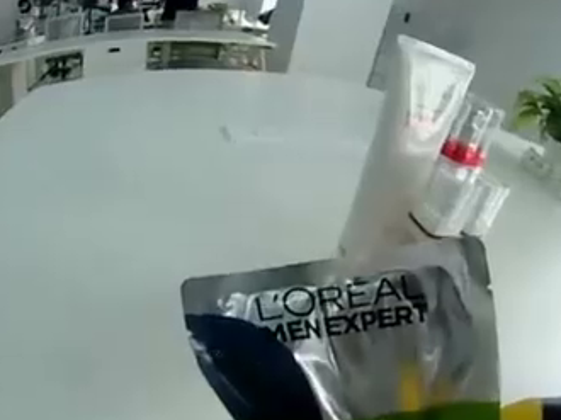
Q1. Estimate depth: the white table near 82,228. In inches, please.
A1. It's about 11.3 inches away.

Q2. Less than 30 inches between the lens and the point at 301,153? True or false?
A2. True

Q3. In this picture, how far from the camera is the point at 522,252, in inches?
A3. I'd estimate 15.7 inches.

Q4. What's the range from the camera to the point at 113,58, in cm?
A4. Somewhere near 191.1 centimetres.

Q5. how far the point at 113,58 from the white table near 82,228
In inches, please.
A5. 81.8 inches or so.

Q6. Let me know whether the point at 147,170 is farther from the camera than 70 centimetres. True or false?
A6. False

